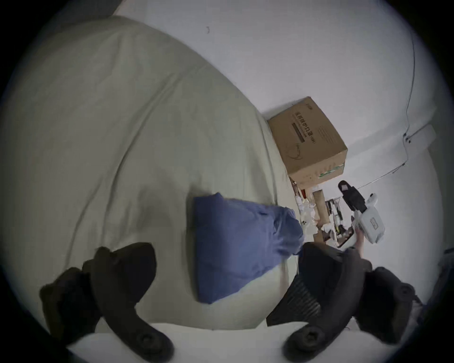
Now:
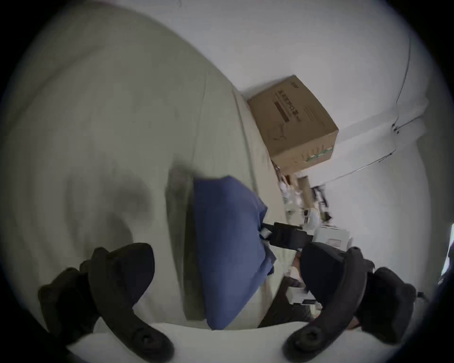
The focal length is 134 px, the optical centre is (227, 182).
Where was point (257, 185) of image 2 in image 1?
[278, 199]
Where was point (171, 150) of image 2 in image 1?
[234, 178]
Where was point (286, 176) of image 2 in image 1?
[303, 190]
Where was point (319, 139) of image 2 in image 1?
[330, 158]
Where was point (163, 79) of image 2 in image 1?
[218, 124]
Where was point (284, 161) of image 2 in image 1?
[300, 177]
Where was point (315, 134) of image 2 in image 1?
[326, 153]
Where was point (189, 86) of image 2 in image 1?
[232, 125]
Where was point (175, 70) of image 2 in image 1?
[221, 111]
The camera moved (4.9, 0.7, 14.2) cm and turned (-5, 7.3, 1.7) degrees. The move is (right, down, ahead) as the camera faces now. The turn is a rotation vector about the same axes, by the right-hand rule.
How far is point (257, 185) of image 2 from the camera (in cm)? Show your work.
Match in image 1: (278, 199)
Lens distortion: small
Without the rotation = (278, 199) rotated by (5, -7.3, -1.7) degrees = (259, 186)
Shift in x = 259 - 257 = 2 px, too small to triangulate
Estimated depth ≈ 39.4 cm
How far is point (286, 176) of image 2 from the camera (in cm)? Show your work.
Match in image 1: (303, 190)
Lens distortion: too large to triangulate
Estimated depth ≈ 123.0 cm
